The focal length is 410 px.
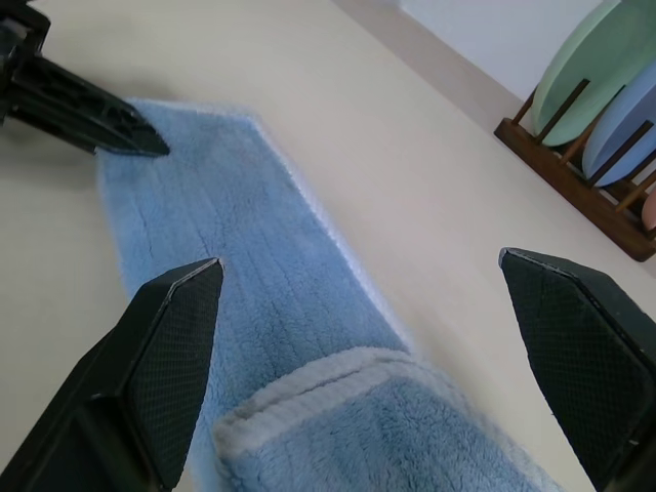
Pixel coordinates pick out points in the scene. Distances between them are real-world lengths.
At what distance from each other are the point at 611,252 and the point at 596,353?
0.398m

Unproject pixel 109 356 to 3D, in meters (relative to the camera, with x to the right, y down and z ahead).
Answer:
(-0.033, 0.017, 0.061)

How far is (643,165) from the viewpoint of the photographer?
425 mm

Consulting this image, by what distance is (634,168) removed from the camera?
0.431m

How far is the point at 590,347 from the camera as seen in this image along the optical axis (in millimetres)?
68

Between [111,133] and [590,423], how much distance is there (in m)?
0.226

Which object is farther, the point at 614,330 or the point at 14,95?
the point at 14,95

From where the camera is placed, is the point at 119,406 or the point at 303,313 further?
the point at 303,313

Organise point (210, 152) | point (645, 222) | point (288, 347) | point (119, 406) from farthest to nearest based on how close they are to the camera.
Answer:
point (645, 222) → point (210, 152) → point (288, 347) → point (119, 406)

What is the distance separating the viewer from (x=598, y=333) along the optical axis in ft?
0.219

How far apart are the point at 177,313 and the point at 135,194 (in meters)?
0.158

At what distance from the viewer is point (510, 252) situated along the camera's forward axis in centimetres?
10.2

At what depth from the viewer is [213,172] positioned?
0.775 ft

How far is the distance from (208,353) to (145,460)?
0.030 m

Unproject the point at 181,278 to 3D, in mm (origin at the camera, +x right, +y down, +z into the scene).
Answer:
(-28, 6, 80)

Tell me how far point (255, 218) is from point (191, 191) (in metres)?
0.039

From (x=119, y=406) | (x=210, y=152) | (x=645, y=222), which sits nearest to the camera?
(x=119, y=406)

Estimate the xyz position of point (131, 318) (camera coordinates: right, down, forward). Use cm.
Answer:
(-3.2, 1.2, 6.8)

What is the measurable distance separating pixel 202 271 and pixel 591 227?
0.444 m

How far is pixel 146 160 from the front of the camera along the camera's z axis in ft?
0.743

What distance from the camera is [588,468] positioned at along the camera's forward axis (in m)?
0.070

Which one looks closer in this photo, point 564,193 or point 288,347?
point 288,347

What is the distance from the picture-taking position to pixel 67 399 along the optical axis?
56 millimetres
